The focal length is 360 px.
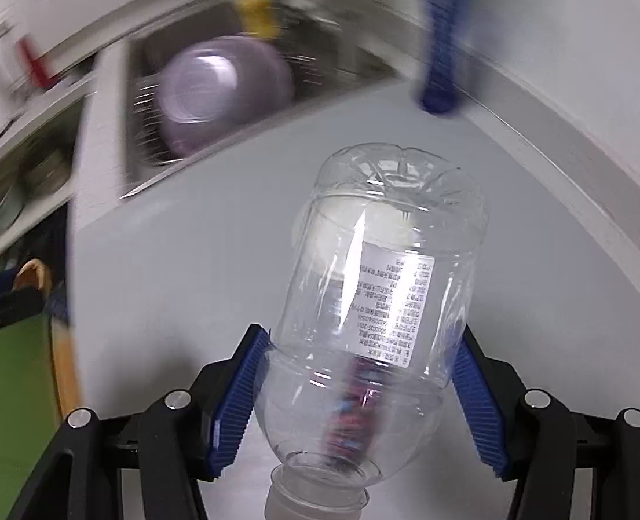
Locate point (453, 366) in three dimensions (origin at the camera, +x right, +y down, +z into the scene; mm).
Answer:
(41, 34, 104)

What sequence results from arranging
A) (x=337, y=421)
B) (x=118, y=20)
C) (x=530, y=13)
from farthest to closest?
(x=118, y=20), (x=530, y=13), (x=337, y=421)

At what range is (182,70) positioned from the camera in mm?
413

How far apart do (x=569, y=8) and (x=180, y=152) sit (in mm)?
488

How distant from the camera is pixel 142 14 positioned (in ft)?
2.479

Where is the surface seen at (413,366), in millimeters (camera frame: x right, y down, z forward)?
(27, 32, 99)

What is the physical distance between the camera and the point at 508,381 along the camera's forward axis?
82 mm

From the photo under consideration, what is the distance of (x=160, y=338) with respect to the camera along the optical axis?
0.286 metres

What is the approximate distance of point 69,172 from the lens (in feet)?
3.734

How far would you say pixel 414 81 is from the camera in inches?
16.43

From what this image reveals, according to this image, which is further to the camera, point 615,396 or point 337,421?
point 615,396

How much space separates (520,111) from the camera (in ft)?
1.046

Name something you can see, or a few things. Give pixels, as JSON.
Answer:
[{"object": "clear plastic bottle", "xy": [378, 307]}]

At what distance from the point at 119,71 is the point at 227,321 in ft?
2.272

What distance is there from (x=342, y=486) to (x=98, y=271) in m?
0.348

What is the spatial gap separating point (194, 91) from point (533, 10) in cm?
41.4

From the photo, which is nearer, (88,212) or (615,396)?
(615,396)

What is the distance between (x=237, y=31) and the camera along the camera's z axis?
868 mm
